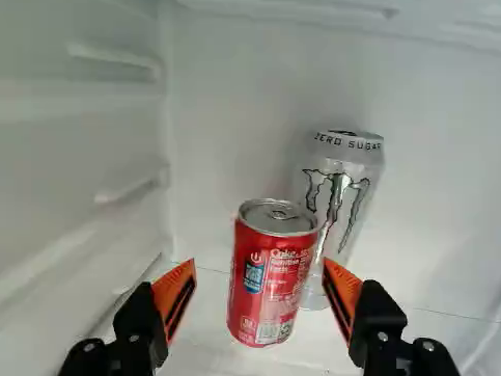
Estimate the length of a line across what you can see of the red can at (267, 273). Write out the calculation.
Actual span ≈ 5.0 cm
Opposite edges: (232, 270), (306, 277)
Apparent span = √((306 - 232)² + (277 - 270)²) = 74 px
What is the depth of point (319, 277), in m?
0.201
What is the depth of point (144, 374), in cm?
10.1
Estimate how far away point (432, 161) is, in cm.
21.1
